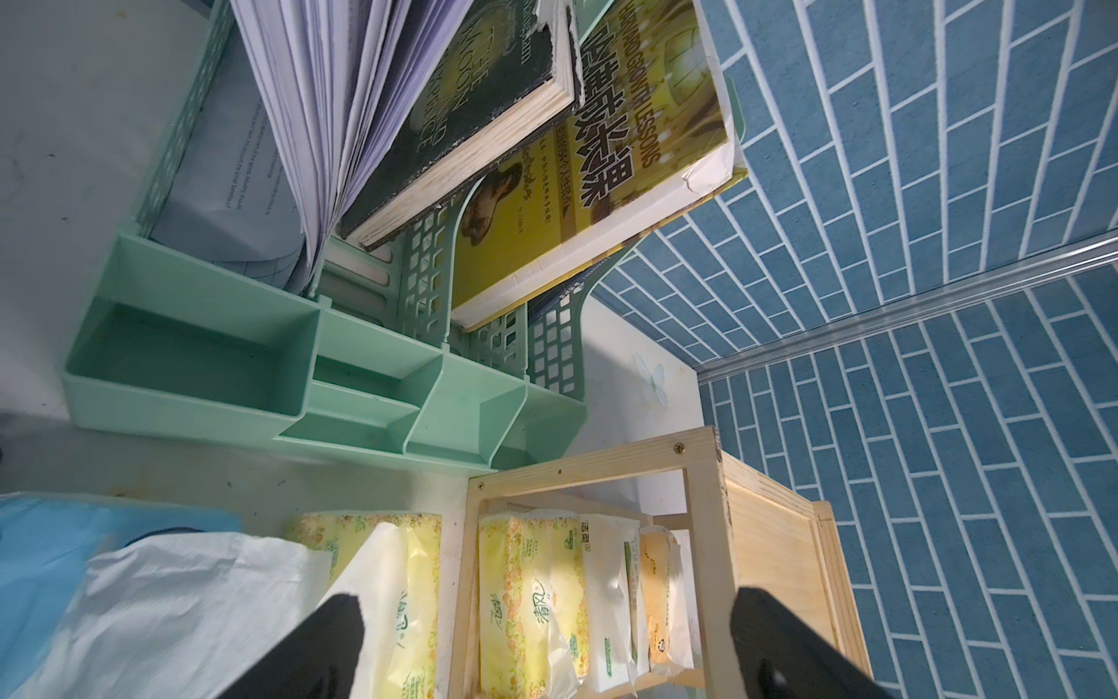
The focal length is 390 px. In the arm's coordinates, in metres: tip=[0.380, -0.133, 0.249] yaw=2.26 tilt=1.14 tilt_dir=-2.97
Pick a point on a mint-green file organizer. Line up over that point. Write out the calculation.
Mint-green file organizer: at (405, 403)
Going straight down, the gripper lands at: (301, 583)
Offset right in the image ~ 0.042 m
Offset up in the image ~ 0.105 m
Image right, in the arm's axes = (cos(yaw), sin(yaw)) = (cos(2.26), sin(2.26)) = (-0.636, 0.772)
Image up, in the arm's axes = (-sin(yaw), cos(yaw)) = (-0.772, -0.636)
Move = offset right * image right + offset up * image up = 0.042 * (-0.636, 0.772) + 0.105 * (-0.772, -0.636) = (-0.108, -0.034) m
New position = tip + move = (0.380, -0.133) + (-0.108, -0.034) = (0.272, -0.167) m
Length of the move = sqrt((-0.108)**2 + (-0.034)**2) = 0.113 m
Lined up before the move (within 0.02 m)? 0.113 >= 0.02, so no
